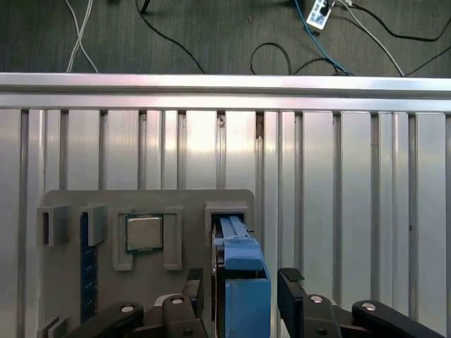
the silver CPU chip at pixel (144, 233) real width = 32 millimetres
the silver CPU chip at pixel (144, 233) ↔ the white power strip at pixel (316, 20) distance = 1189 millimetres
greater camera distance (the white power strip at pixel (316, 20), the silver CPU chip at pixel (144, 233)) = the white power strip
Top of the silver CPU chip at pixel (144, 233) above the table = 21 millimetres
